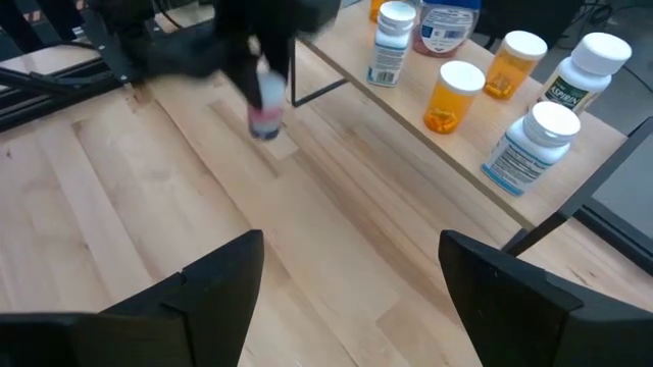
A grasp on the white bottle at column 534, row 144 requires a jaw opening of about 4.7 cm.
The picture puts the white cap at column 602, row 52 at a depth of 31.2 cm.
